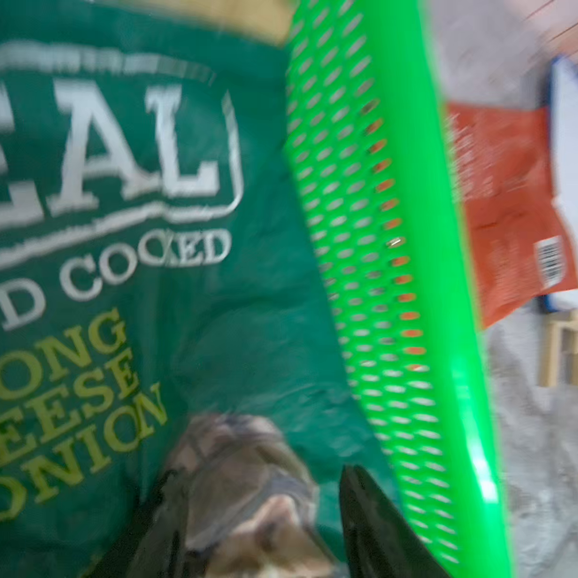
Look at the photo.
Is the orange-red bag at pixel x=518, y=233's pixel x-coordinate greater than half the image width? Yes.
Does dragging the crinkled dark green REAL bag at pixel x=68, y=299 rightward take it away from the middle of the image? No.
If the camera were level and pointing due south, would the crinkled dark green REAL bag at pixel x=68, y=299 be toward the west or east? East.
